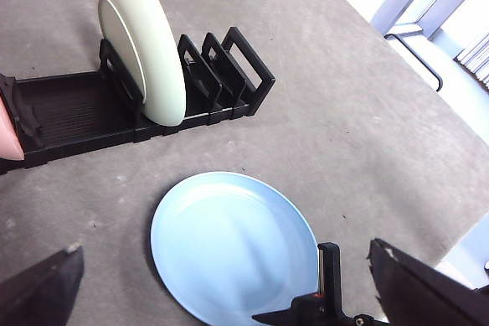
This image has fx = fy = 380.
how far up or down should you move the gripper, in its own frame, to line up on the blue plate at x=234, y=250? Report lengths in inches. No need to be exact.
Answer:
7 in down
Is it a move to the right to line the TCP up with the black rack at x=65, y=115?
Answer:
no
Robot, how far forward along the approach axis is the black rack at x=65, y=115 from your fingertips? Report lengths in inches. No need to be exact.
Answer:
14 in
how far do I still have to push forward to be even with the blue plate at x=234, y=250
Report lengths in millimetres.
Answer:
283 mm
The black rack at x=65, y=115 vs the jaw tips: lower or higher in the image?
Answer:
higher
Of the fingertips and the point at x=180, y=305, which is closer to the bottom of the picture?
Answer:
the point at x=180, y=305
